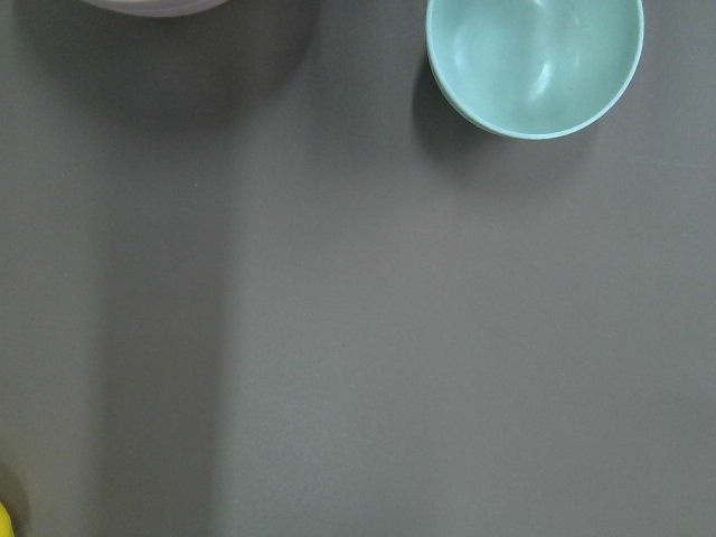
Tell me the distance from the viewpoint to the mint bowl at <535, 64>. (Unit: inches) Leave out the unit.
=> 14.3
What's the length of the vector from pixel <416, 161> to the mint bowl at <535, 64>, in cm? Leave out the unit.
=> 10.6
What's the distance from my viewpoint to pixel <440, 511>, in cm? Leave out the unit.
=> 38.7
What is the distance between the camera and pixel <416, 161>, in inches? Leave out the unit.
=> 14.6
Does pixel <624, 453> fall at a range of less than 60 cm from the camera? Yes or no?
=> yes
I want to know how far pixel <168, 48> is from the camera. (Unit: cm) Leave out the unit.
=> 35.4
